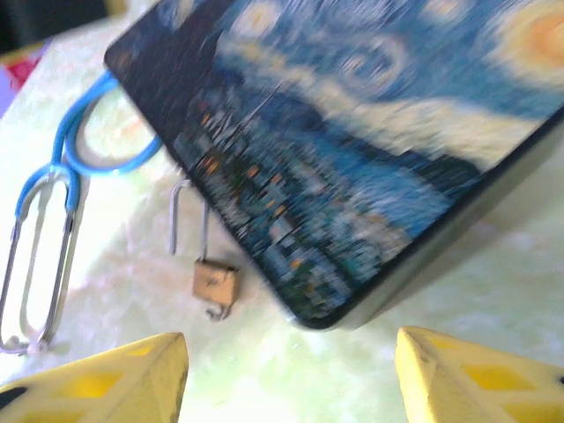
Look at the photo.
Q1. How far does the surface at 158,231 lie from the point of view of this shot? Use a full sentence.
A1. The range from the camera to the surface at 158,231 is 11.0 inches.

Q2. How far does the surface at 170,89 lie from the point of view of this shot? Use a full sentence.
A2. The range from the camera to the surface at 170,89 is 8.0 inches.

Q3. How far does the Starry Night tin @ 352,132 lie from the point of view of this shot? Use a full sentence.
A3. The range from the camera to the Starry Night tin @ 352,132 is 6.0 inches.

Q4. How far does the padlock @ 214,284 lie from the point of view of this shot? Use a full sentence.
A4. The range from the camera to the padlock @ 214,284 is 8.8 inches.

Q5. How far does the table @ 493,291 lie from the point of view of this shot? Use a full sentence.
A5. The range from the camera to the table @ 493,291 is 7.4 inches.

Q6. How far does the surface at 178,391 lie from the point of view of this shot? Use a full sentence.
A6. The range from the camera to the surface at 178,391 is 3.5 inches.

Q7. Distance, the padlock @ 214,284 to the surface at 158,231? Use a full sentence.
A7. The vector from the padlock @ 214,284 to the surface at 158,231 has a length of 3.4 inches.

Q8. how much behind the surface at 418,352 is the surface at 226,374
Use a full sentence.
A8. The distance from the camera to the surface at 226,374 exceeds that to the surface at 418,352 by 5.7 inches.

